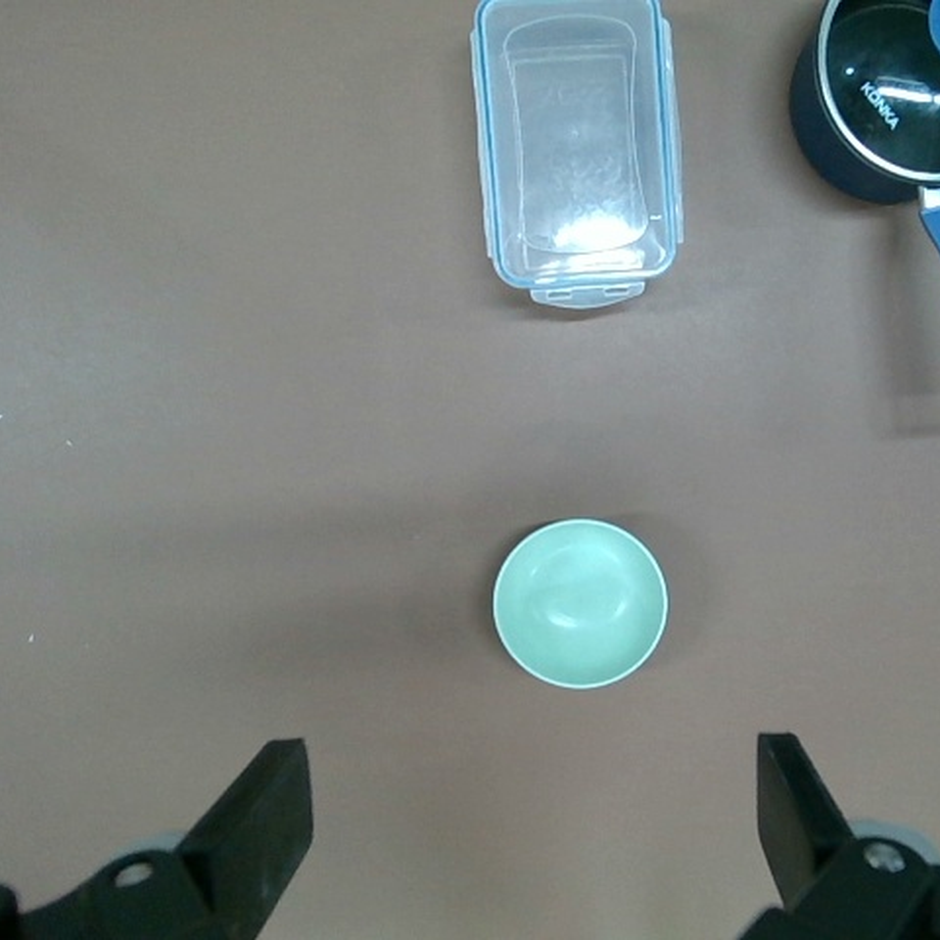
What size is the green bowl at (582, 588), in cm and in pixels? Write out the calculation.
Actual size ≈ 13.6 cm
Edges: (494, 604), (666, 604)
Apparent size = 666 - 494 = 172 px
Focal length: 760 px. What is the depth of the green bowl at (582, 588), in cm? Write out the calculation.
Distance from the camera = focal length · actual size / apparent size = 760 · 13.6 / 172 = 60.1 cm
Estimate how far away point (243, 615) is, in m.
0.635
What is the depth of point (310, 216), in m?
0.597
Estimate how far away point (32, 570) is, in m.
0.628
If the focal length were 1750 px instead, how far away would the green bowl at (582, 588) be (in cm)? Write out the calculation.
Distance from the camera = focal length · actual size / apparent size = 1750 · 13.6 / 172 = 138.4 cm
